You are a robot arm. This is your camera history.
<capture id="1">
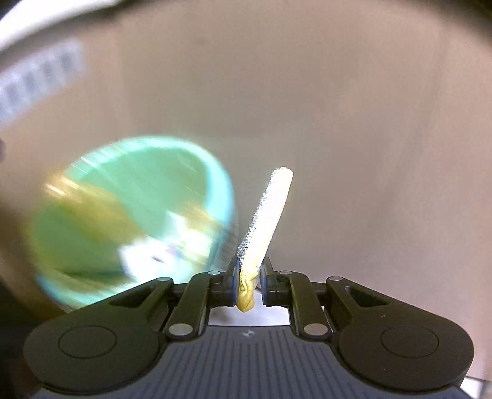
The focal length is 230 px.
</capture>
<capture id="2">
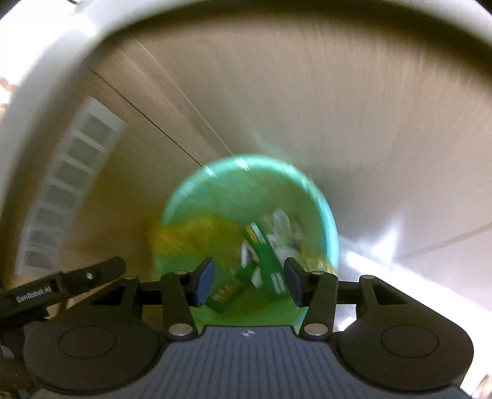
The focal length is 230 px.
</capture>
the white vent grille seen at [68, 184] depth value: 9.8 in
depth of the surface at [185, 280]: 3.7 in
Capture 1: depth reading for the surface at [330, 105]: 8.2 in
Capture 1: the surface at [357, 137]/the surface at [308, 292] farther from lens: the surface at [357, 137]
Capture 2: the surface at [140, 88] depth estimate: 11.1 in
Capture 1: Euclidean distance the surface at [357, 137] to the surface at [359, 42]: 4.0 in
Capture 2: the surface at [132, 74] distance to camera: 10.2 in
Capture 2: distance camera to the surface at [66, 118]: 8.2 in
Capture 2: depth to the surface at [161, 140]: 14.4 in
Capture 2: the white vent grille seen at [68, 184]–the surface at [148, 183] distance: 6.1 in
